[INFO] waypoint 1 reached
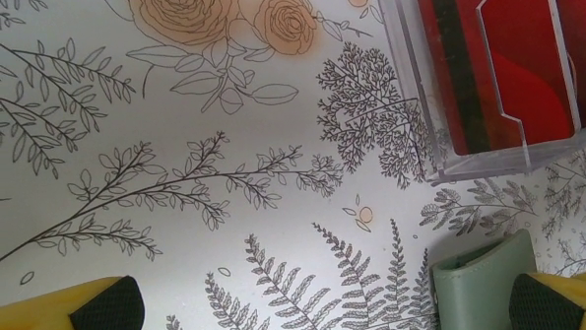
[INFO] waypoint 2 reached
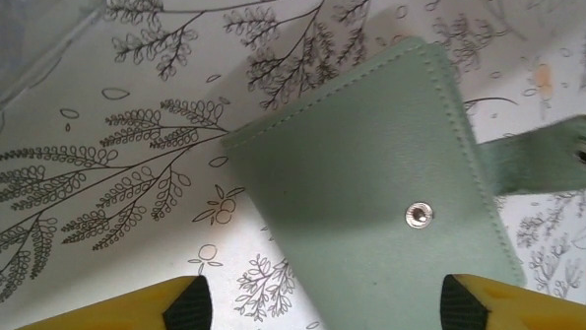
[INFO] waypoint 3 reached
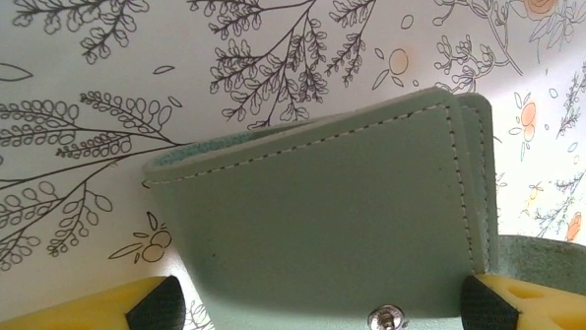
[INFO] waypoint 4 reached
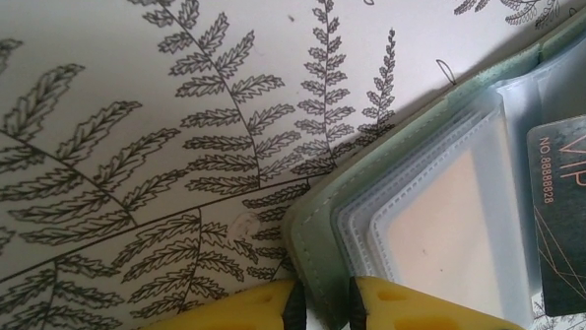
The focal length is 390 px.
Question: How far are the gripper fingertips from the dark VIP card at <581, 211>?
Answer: Close to 9.2 centimetres.

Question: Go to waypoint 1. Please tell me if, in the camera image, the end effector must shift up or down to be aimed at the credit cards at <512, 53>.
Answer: The answer is up.

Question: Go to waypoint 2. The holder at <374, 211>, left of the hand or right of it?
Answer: Right, as far as I can tell.

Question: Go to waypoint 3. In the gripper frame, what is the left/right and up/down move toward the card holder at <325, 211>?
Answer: Just 0.0 centimetres to the left and 2.3 centimetres up.

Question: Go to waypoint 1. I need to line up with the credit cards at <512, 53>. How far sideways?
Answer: 8.5 centimetres to the right or so.

